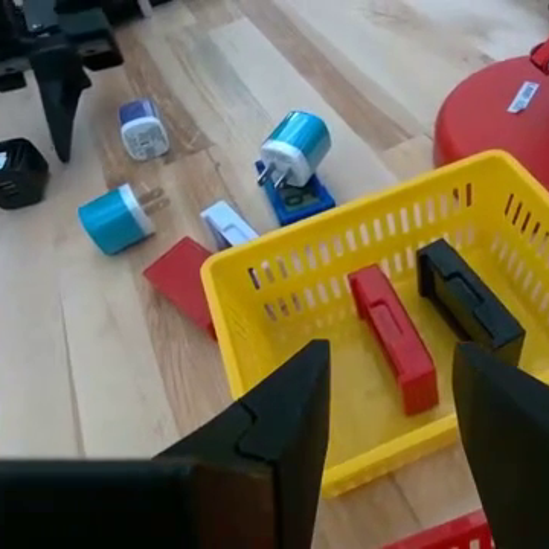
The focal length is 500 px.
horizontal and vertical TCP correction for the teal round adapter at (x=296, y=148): Left 4.1 centimeters / up 2.5 centimeters.
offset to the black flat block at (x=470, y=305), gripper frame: Right 4.2 centimeters / down 3.1 centimeters / forward 10.0 centimeters.
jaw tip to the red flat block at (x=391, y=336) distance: 10.0 centimeters.
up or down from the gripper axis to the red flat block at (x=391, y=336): Down.
